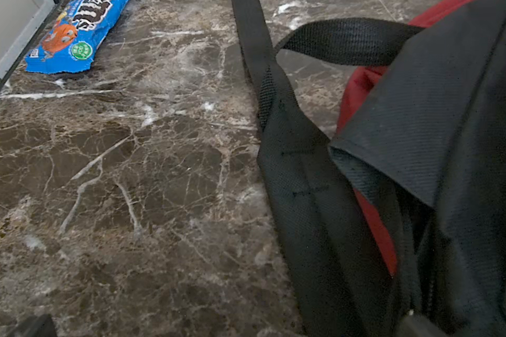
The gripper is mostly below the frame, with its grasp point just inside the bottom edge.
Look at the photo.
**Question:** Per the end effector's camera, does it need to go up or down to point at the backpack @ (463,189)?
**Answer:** Up.

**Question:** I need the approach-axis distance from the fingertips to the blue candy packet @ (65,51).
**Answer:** 21.6 cm.

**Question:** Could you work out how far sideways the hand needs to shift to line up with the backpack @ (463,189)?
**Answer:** 8.9 cm to the right.

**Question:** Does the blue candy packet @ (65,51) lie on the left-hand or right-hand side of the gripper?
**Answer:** Left.

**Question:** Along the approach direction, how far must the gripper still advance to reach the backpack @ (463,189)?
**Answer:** 4.6 cm.

